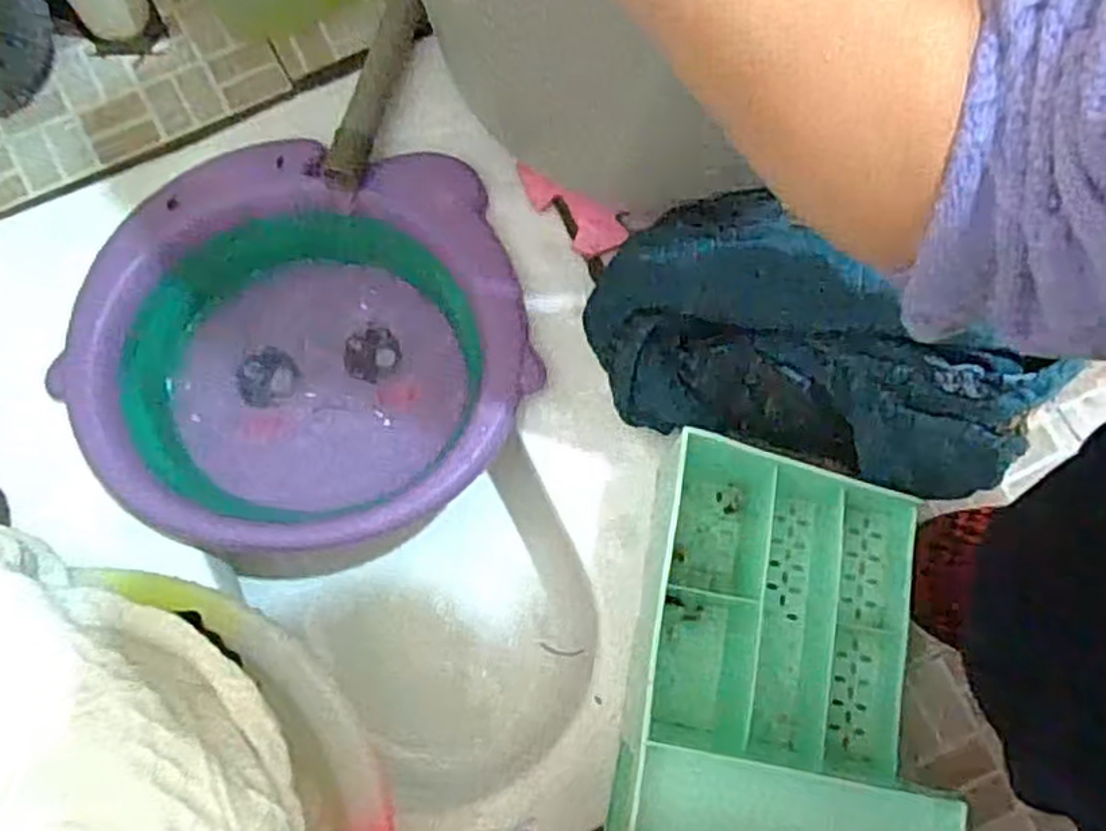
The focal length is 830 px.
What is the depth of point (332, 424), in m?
0.54
